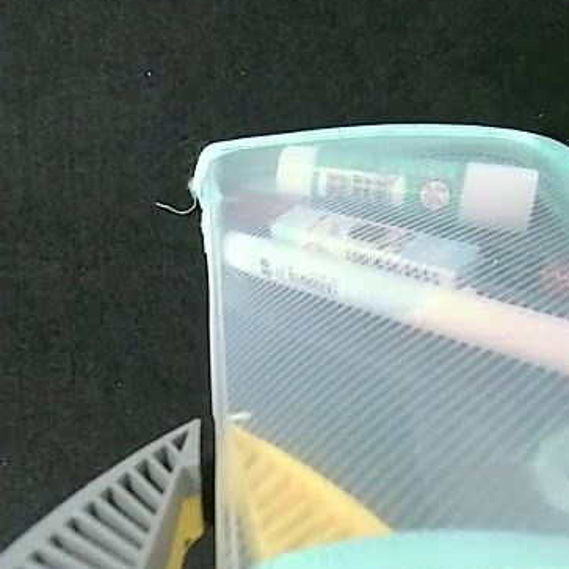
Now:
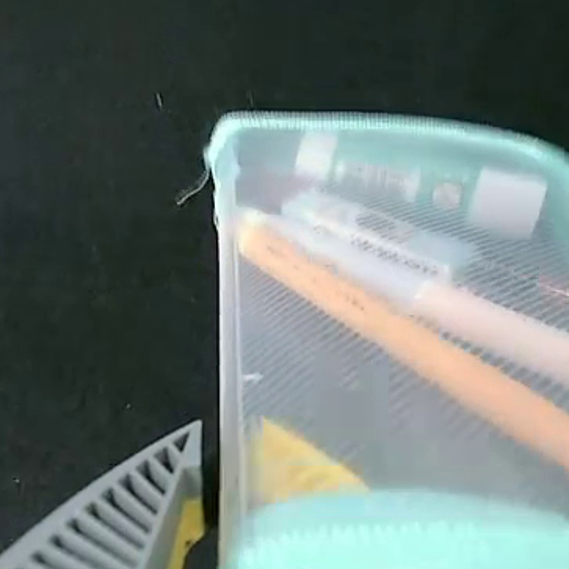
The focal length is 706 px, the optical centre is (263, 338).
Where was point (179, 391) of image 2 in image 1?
[171, 373]
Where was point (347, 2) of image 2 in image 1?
out of view
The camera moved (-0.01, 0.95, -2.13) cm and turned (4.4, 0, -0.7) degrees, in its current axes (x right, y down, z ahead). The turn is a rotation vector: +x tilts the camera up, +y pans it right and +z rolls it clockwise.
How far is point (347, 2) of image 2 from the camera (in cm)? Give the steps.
Match in image 1: out of view, so can't triangulate
Depth ≈ 29.1 cm
